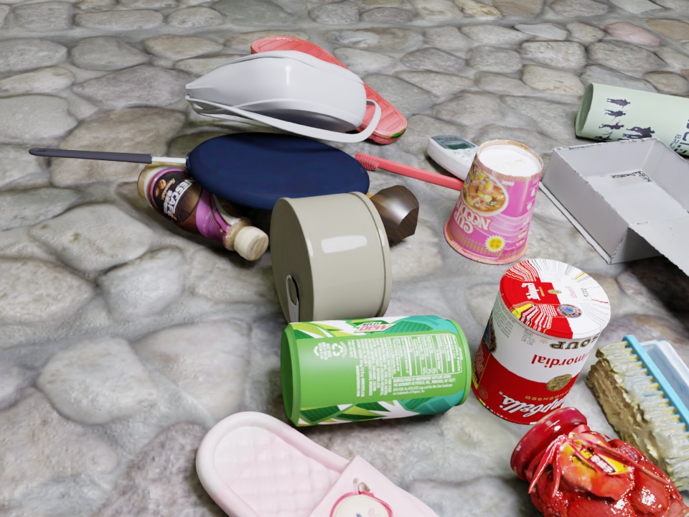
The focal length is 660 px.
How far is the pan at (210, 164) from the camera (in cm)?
70.4
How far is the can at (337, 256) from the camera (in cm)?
60.7
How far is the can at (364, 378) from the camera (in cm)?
54.4
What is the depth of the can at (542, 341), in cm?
55.9
